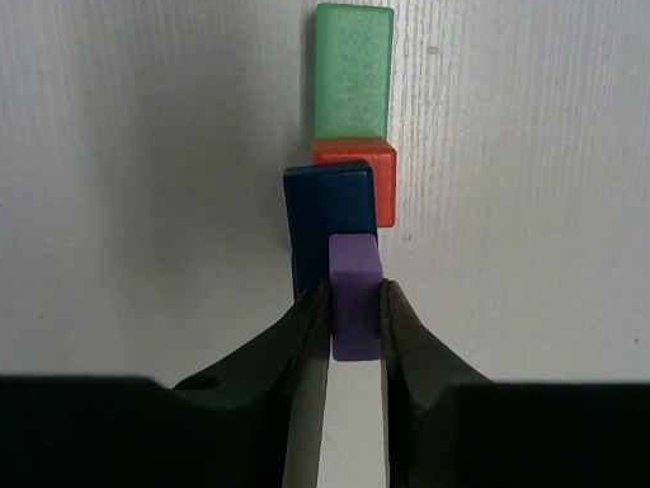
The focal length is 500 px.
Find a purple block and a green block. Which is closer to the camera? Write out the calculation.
Purple block: at (357, 272), depth: about 13.8 cm
Green block: at (354, 33), depth: about 19.2 cm
Compare the depths: 13.8 < 19.2
Answer: purple block
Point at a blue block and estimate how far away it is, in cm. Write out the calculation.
Location: (331, 196)
Opposite edges: (290, 232), (376, 224)
Apparent size = sqrt((376 - 290)^2 + (232 - 224)^2) = 86 px
Real size: about 2.9 cm
Distance = focal length * real size / apparent size = 500 * 2.9 / 86 = 16.9 cm
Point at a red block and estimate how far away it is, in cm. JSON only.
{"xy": [380, 154], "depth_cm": 18.0}
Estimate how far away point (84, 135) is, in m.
0.216
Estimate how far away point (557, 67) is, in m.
0.235
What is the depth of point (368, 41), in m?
0.194
